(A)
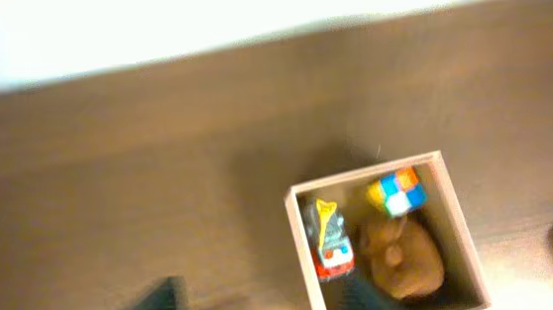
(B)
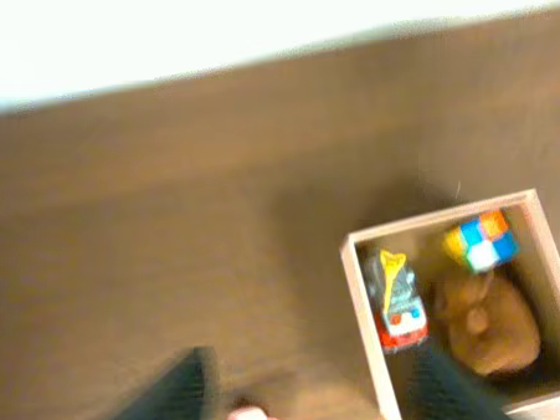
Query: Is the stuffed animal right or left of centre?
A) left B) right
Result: B
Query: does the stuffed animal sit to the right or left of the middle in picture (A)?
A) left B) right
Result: B
